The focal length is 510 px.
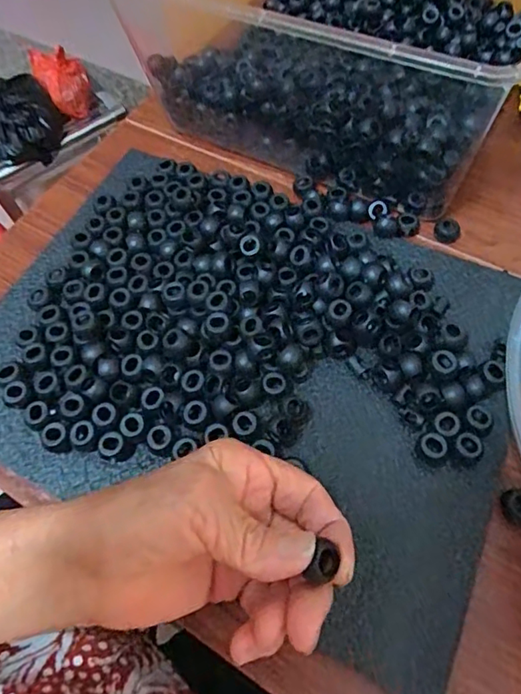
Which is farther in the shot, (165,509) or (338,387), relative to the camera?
(338,387)

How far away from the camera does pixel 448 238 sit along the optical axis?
359mm

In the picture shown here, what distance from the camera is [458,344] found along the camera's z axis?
0.294 metres

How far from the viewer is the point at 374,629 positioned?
26.3 cm

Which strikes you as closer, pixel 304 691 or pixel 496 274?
pixel 304 691

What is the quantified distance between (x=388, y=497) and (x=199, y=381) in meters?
0.125

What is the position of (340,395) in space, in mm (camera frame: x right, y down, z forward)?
(49, 28, 312)

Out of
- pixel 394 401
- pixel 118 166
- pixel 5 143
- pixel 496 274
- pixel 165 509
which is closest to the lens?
pixel 165 509

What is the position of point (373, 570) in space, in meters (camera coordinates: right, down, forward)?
(0.058, 0.112, 0.270)

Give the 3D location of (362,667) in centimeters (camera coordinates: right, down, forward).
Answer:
(5.0, 15.2, 26.0)

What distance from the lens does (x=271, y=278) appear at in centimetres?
32.7

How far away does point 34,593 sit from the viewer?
0.230 m

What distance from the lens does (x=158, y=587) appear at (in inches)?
8.99

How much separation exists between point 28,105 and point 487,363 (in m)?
0.906

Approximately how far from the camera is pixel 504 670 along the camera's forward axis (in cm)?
25.7

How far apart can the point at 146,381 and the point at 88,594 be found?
0.396 ft

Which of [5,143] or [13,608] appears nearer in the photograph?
[13,608]

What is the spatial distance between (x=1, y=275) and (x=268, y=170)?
0.724 ft

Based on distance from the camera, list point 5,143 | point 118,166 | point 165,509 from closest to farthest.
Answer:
point 165,509, point 118,166, point 5,143

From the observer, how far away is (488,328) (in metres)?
0.322

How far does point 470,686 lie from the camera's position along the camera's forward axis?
0.255m

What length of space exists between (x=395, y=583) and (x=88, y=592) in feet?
0.480
